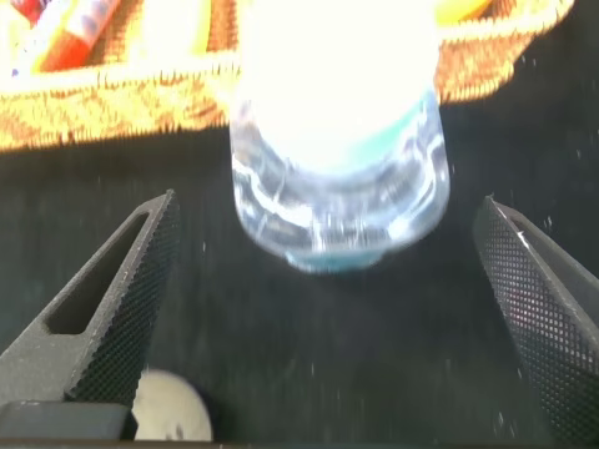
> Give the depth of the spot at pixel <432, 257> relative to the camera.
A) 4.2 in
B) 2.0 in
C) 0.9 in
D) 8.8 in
D) 8.8 in
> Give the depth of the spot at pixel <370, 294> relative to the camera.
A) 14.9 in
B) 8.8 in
B) 8.8 in
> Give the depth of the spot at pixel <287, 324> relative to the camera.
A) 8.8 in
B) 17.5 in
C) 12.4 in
A) 8.8 in
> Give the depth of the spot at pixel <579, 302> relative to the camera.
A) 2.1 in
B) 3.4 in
B) 3.4 in
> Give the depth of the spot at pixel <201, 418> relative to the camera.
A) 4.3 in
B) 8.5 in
B) 8.5 in
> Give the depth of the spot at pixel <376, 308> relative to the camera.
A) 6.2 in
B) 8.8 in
B) 8.8 in
